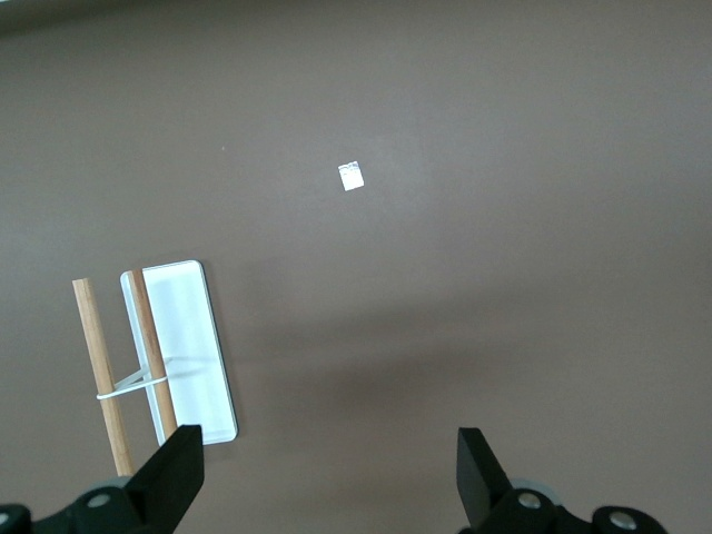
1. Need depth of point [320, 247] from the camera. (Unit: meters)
I'd estimate 0.535 m.
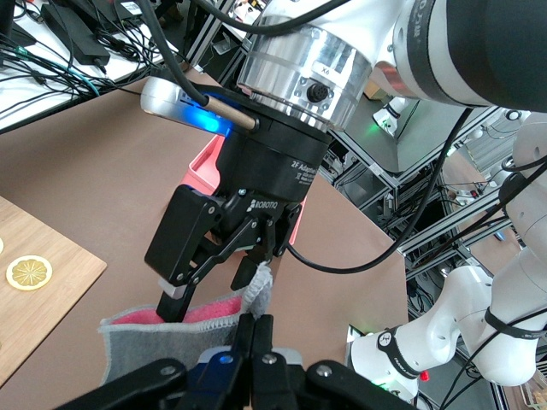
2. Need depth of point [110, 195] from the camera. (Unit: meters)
I'd estimate 0.733 m.
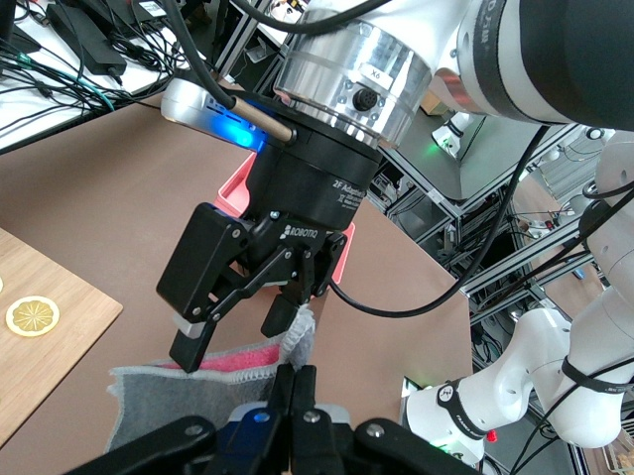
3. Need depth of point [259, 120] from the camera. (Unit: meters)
I'd estimate 0.224 m.
